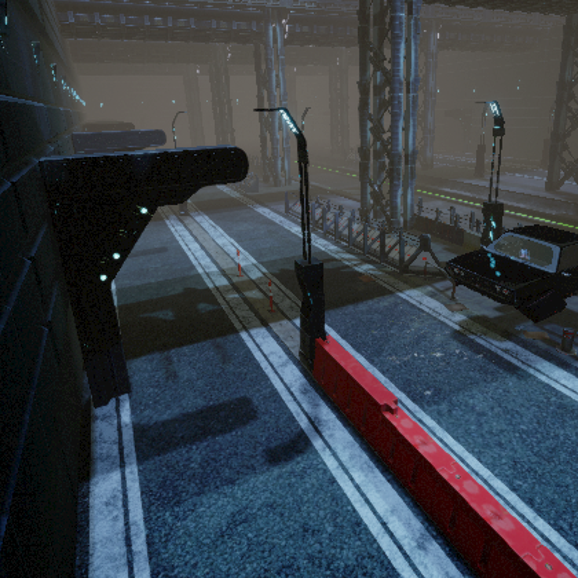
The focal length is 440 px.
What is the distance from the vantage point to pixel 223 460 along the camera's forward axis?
7.91 m

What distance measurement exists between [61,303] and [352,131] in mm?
70755

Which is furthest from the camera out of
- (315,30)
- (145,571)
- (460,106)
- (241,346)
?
(460,106)

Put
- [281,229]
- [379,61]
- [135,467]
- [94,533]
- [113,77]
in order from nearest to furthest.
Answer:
[94,533], [135,467], [379,61], [281,229], [113,77]

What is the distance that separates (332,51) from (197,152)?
43.9 m

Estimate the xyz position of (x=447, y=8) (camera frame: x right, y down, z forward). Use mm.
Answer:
(12710, -22413, 32200)

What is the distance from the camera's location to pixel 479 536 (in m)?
5.59

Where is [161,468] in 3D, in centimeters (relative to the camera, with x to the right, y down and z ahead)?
(-207, 293, 788)

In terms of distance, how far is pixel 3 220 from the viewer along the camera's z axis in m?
4.62

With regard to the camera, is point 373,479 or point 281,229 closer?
point 373,479

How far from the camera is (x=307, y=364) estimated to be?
33.1ft

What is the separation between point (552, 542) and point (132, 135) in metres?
19.2

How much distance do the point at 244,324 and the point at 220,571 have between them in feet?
22.6

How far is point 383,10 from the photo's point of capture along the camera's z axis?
18325 millimetres

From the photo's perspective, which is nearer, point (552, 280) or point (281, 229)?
point (552, 280)

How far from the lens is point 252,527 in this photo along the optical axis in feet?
21.9

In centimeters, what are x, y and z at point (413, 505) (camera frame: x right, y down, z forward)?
(188, 318, 673)

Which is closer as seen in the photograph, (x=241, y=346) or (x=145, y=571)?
(x=145, y=571)

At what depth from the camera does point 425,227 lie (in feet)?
63.7

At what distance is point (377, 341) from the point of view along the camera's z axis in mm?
11049

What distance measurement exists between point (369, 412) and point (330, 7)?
99.6ft

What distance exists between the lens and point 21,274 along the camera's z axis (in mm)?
5176

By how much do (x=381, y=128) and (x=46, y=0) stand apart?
15.0m
